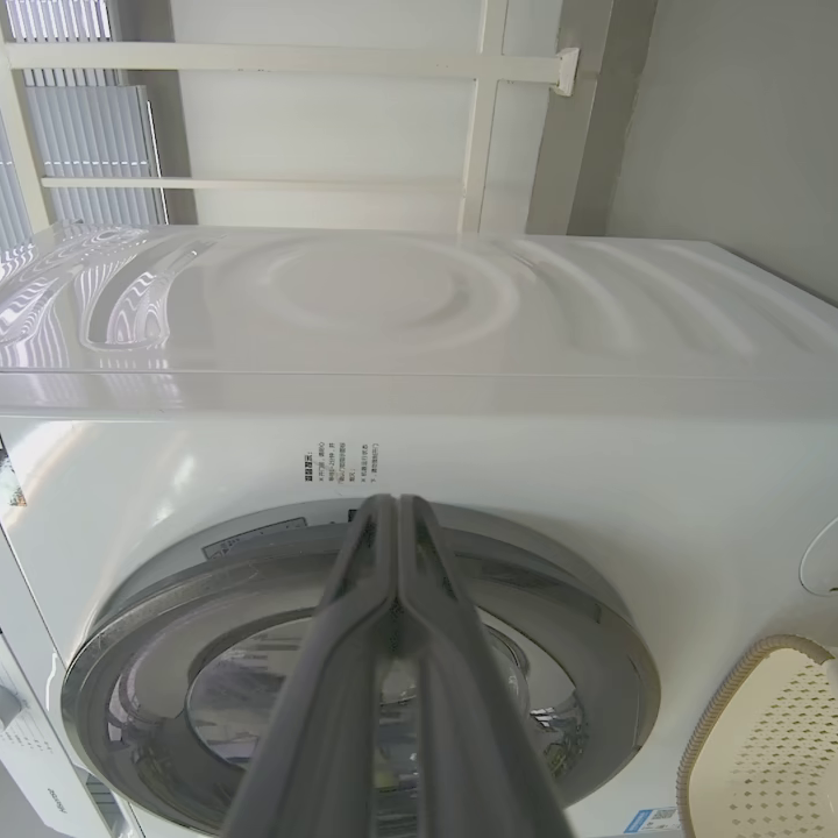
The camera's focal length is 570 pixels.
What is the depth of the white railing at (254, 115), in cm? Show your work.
Physical size ~ 75.1 cm
Edge pixels: (1, 115), (492, 115)
Apparent size = 492 - 1 = 491 px
Distance = focal length * physical size / apparent size = 570 * 75.1 / 491 = 87.2 cm
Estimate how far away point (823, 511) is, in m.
0.38
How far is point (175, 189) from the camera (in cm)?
101.7
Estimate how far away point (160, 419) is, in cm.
31.5
